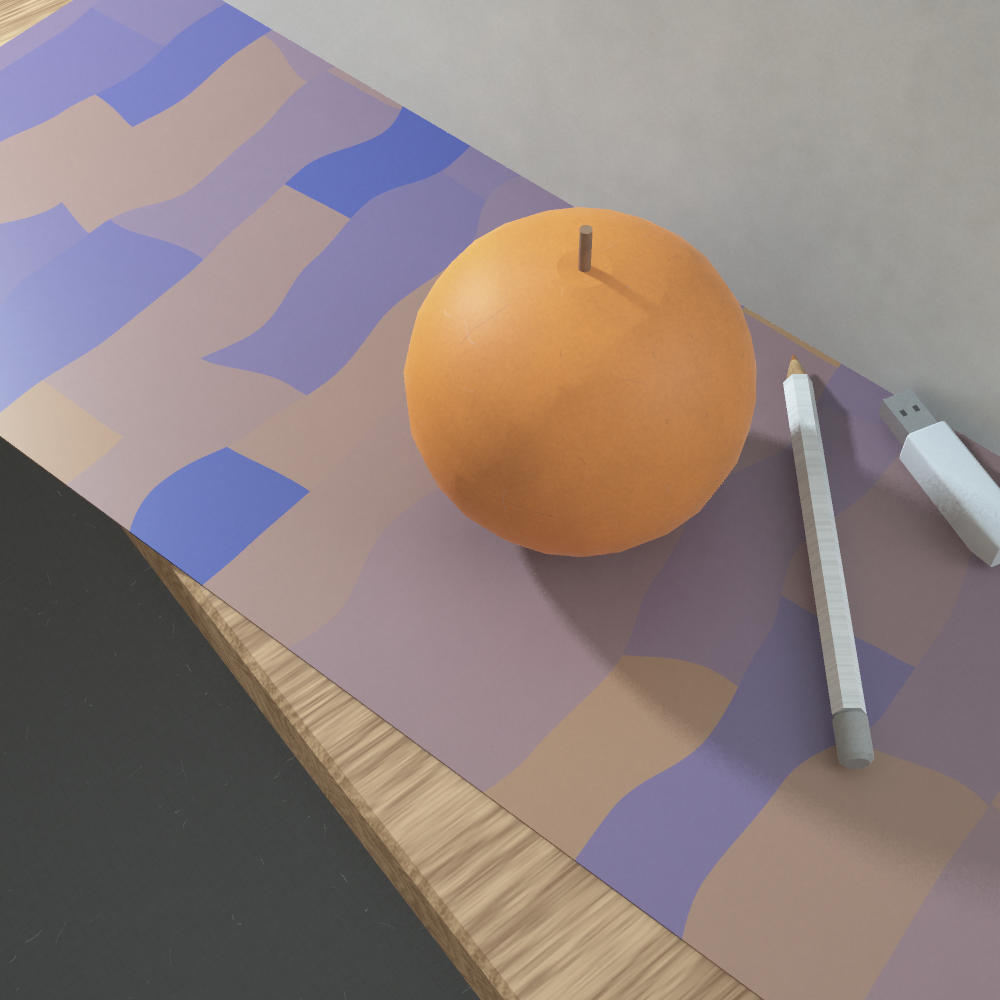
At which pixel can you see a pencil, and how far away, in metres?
[827,574], 0.297 metres

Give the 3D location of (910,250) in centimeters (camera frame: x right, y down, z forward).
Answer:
(9.2, -5.6, 30.1)

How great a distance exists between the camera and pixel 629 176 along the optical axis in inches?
13.83

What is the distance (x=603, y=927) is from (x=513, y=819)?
0.03m

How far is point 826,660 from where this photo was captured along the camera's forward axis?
0.29 m

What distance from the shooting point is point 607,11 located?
319 mm

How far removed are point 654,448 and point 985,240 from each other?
8.9 cm

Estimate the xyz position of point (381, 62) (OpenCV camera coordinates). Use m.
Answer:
(-0.035, -0.128, 0.395)

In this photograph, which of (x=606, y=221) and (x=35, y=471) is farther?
(x=35, y=471)

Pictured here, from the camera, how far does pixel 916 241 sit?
29.8 centimetres

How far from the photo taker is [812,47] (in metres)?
0.28

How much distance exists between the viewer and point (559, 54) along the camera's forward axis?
0.34 metres

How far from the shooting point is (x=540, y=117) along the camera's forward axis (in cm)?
36.1

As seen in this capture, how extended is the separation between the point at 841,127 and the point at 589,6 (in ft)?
0.23

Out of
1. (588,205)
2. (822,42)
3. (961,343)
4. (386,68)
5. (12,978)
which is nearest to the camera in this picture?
(822,42)

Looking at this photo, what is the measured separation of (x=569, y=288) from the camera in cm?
26.2

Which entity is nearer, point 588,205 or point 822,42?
point 822,42

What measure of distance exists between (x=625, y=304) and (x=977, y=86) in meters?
0.08
